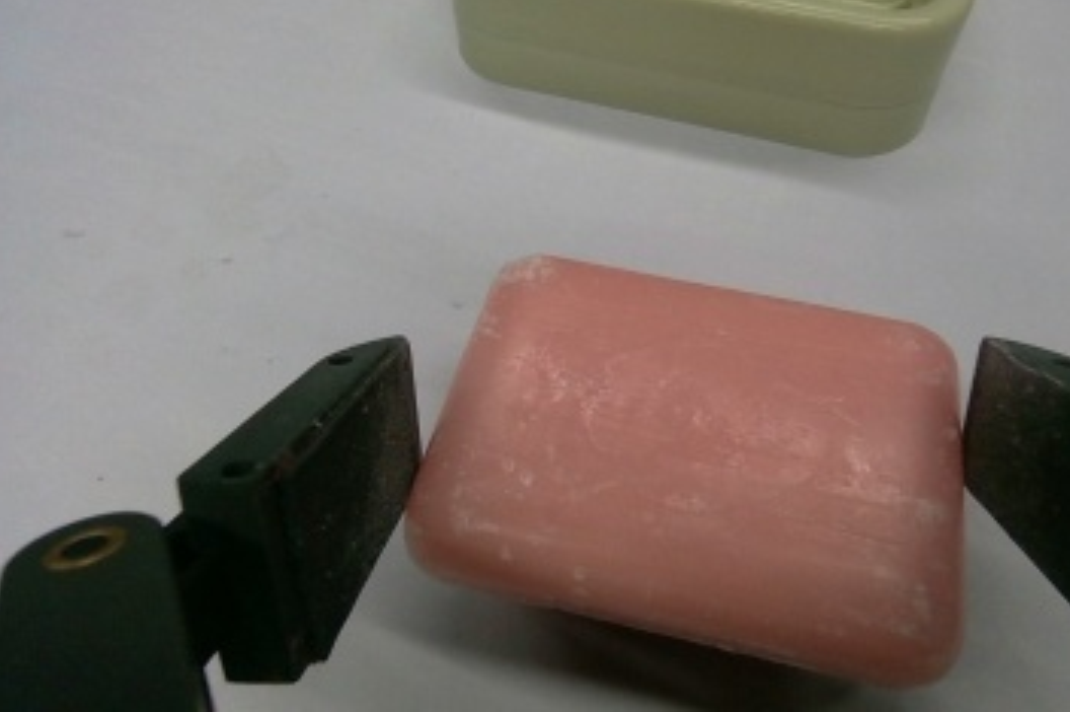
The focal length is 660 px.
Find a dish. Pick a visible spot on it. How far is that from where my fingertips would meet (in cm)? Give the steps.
Where the fingertips would meet: at (686, 385), depth ≈ 11.2 cm
Dish: at (721, 50), depth ≈ 14.5 cm
Forward = object depth - fingertip depth = 14.5 - 11.2 = 3.3 cm
Right of the fingertips ≈ 1.0 cm
Down from the fingertips ≈ -7.2 cm
Distance = √(forward² + right² + down²) = √(3.3² + 1.0² + (-7.2)²) = 8.0 cm
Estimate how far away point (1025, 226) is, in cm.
14.9
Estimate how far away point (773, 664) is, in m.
0.099
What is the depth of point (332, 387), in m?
0.077
